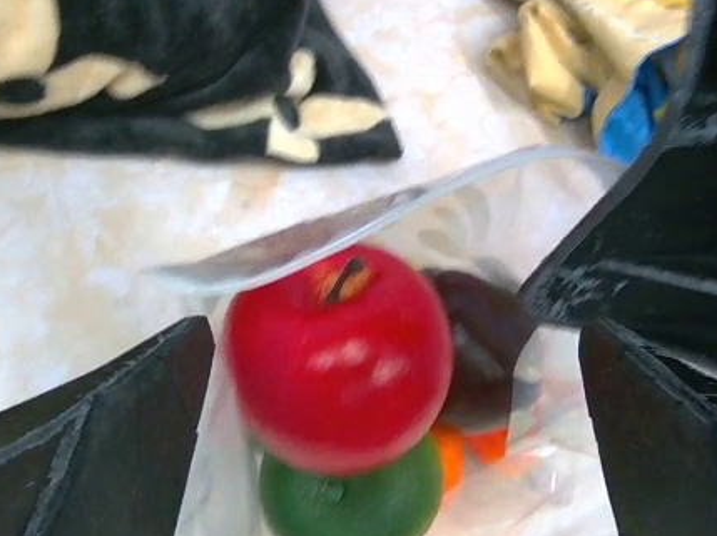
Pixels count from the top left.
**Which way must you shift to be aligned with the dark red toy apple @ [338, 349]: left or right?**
left

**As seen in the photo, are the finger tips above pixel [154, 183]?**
no

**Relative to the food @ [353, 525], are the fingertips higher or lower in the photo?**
higher

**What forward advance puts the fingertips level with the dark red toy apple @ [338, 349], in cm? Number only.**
2.5

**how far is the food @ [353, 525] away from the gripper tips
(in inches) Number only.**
4.9

